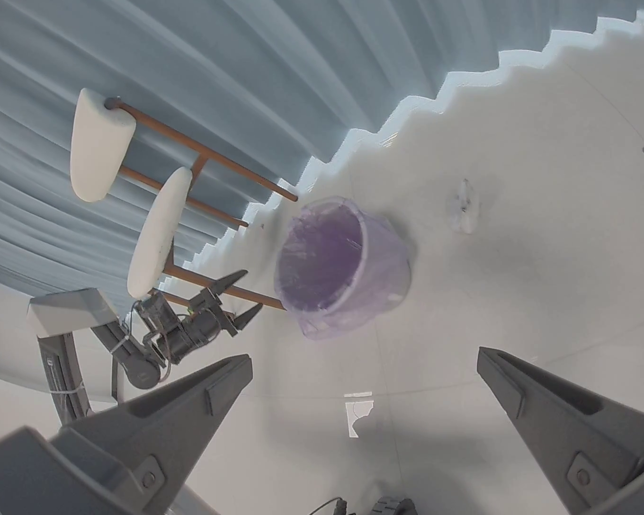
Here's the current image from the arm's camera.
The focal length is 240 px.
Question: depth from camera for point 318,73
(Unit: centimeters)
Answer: About 57.6 cm

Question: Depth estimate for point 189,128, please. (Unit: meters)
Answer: About 0.664 m

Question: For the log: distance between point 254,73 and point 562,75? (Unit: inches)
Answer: About 34.7 in

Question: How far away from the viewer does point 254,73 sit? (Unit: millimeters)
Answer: About 557 mm

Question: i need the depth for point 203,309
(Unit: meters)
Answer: About 0.445 m

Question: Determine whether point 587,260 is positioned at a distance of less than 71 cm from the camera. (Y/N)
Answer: Y

